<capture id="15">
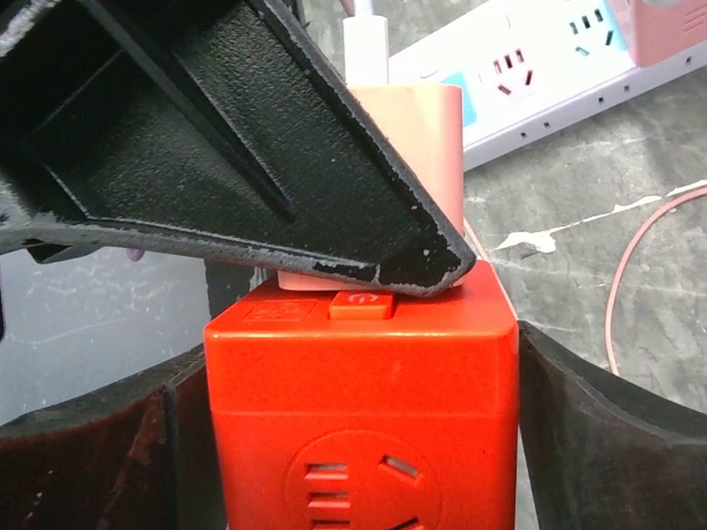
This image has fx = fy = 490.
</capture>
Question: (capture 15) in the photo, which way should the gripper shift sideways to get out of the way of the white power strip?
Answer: left

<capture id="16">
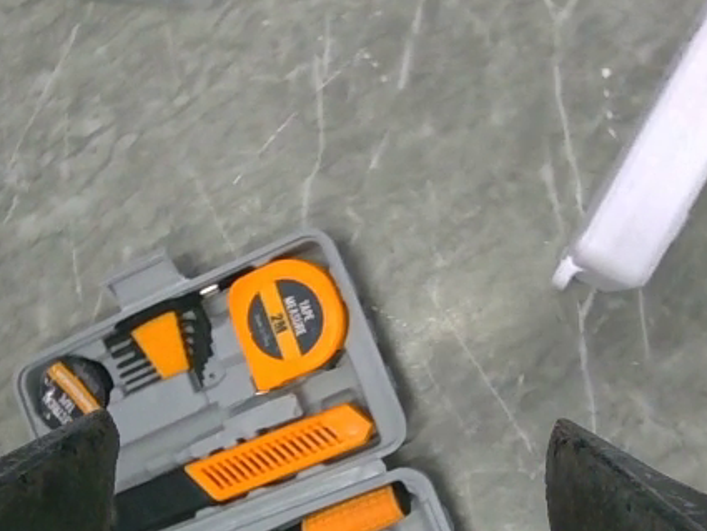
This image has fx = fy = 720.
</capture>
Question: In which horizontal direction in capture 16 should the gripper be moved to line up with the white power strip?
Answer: right

